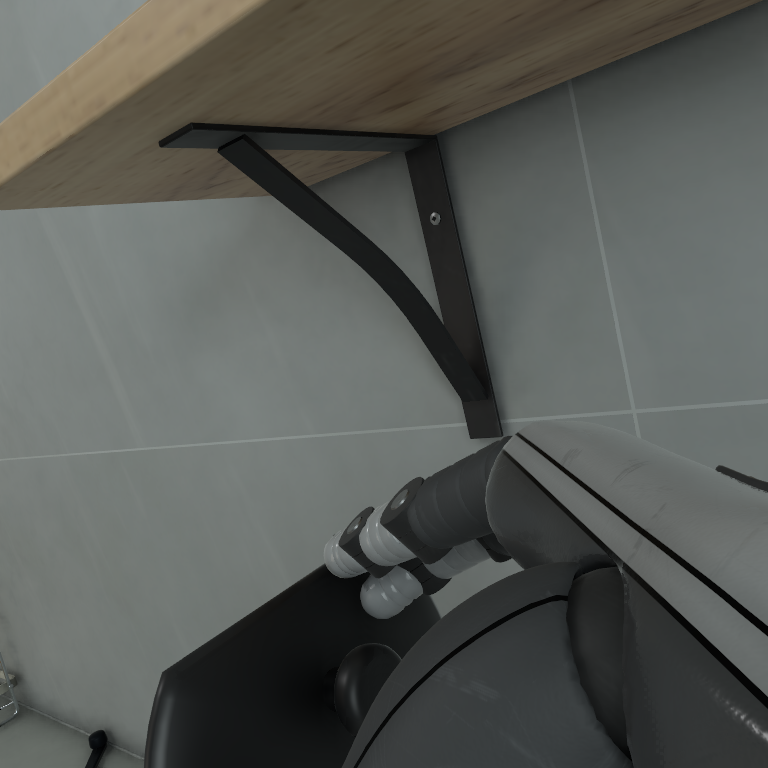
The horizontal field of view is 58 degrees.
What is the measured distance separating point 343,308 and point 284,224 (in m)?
0.078

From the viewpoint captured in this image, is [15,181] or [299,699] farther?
[15,181]

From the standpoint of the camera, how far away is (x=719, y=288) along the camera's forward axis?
339mm

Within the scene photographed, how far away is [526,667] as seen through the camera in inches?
3.08

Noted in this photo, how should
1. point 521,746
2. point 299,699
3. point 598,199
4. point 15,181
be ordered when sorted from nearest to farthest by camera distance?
point 521,746 → point 299,699 → point 15,181 → point 598,199

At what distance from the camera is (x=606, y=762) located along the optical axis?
7.5 centimetres

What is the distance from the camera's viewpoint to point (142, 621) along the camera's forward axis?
793mm

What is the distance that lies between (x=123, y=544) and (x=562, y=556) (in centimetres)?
76.5

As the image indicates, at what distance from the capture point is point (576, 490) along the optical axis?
101mm

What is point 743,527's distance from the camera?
0.072 meters

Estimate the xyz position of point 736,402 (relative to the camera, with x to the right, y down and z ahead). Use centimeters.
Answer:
(17.8, 0.9, 34.8)

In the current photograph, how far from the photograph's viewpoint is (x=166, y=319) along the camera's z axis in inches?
24.44

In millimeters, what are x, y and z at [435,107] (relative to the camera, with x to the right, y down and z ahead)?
(26, -138, 344)

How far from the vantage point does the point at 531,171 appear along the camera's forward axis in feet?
1.254

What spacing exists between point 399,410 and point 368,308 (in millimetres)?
74

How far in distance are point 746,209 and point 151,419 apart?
54.5cm

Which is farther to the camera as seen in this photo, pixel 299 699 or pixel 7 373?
pixel 7 373

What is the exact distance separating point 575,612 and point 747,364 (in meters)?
0.305

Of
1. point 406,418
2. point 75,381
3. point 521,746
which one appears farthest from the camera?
point 75,381

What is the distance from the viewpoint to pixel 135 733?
0.881 m

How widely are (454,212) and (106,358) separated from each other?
436 mm

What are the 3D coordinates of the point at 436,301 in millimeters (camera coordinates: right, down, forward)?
(34, -53, 441)

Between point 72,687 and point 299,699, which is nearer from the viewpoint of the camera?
point 299,699
